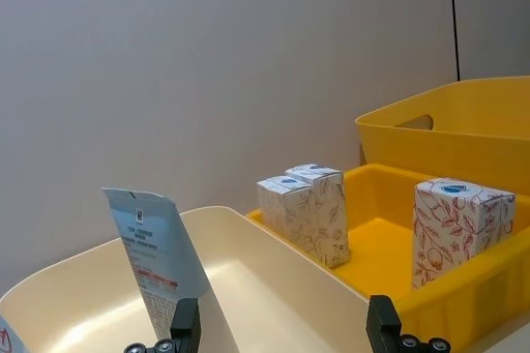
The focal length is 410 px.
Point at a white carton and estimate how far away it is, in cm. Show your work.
Position in the image: (327, 183)
Edge pixels: (310, 164), (347, 260)
Size in pixels = sqrt((347 - 310)**2 + (260 - 164)**2) = 103 px
True size ~ 10.8 cm
Distance = focal length * true size / size in pixels = 410 * 10.8 / 103 = 43.0 cm
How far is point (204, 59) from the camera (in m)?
0.436
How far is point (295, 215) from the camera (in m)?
0.383
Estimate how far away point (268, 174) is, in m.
0.505
